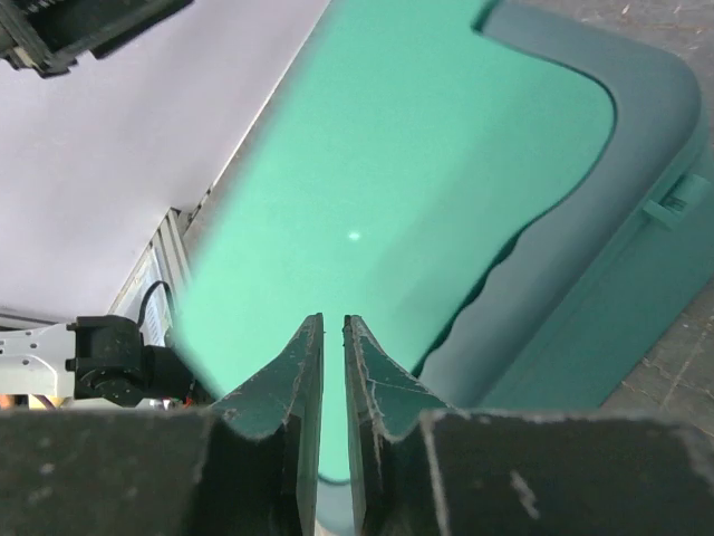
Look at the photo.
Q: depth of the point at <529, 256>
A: About 164 millimetres from the camera.
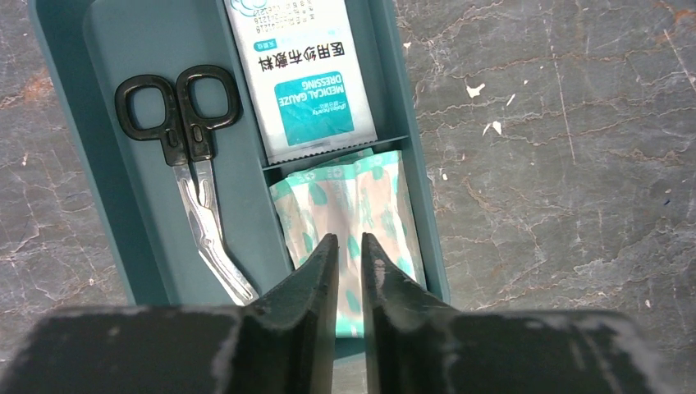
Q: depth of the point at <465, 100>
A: About 202 millimetres from the camera.
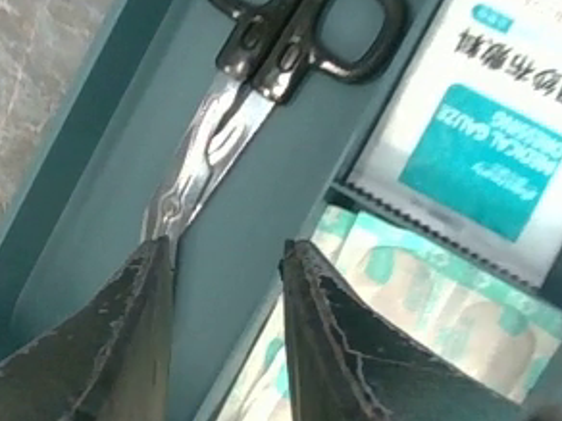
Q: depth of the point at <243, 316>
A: About 254 millimetres from the camera.
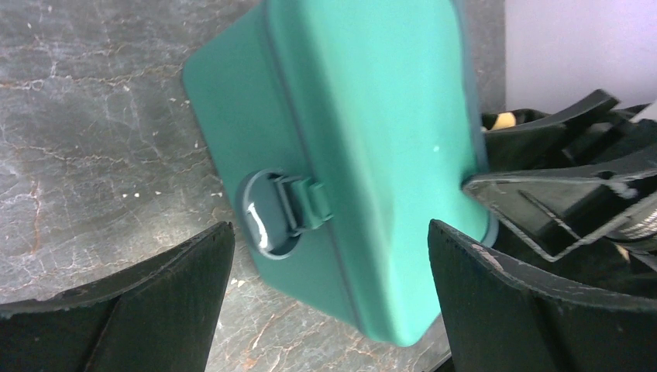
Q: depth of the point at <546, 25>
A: About 670 millimetres from the camera.
